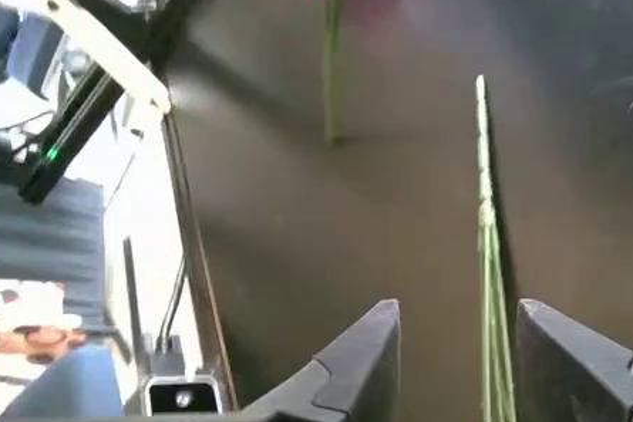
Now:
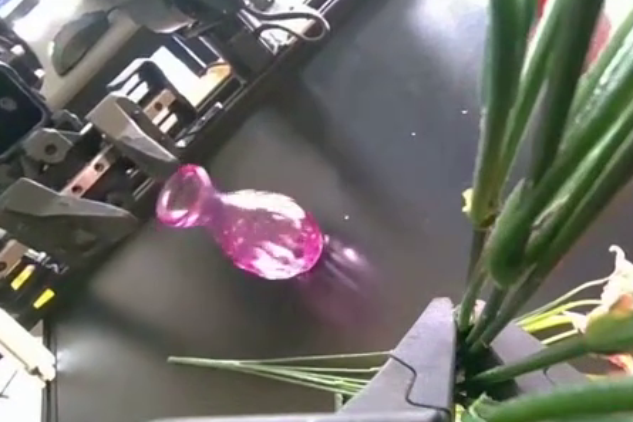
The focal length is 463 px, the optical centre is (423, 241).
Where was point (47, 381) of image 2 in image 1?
[164, 114]
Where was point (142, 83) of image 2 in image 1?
out of view
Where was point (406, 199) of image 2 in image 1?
out of view
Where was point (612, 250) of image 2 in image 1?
out of view
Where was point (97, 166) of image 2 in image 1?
out of view
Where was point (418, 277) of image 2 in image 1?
out of view
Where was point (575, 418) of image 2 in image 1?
on the gripper
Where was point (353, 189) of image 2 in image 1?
out of view
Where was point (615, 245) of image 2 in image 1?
out of view
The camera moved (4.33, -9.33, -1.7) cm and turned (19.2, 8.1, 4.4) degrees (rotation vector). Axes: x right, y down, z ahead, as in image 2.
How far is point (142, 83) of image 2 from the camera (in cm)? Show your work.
Same point in image 1: out of view, so can't triangulate
Estimated depth: about 33.3 cm
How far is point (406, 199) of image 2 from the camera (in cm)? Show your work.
Same point in image 1: out of view, so can't triangulate
Estimated depth: about 33.7 cm
